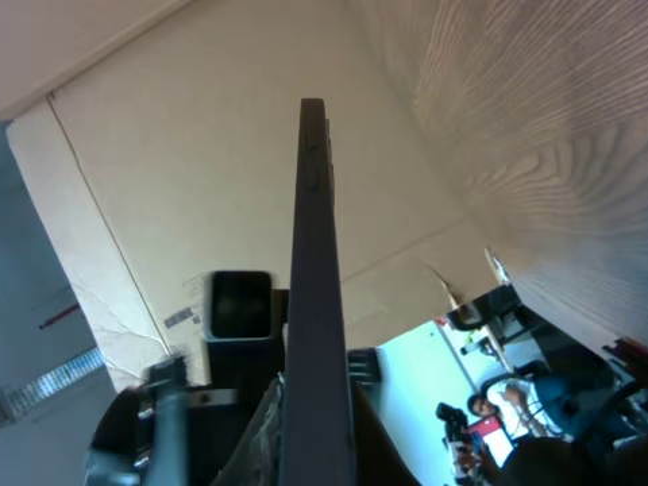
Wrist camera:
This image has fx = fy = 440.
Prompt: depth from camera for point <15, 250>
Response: Around 2226 millimeters.

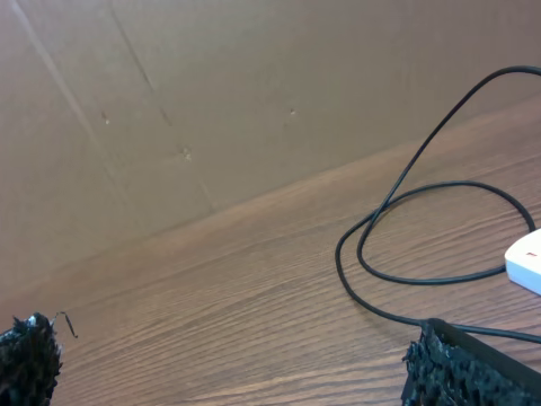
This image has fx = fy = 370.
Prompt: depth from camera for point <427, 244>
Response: Around 383 millimeters.

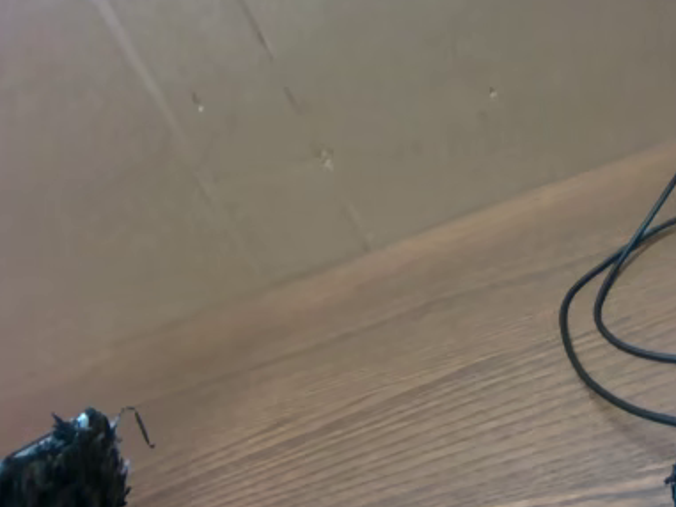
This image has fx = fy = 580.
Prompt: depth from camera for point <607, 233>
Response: Around 462 millimeters.

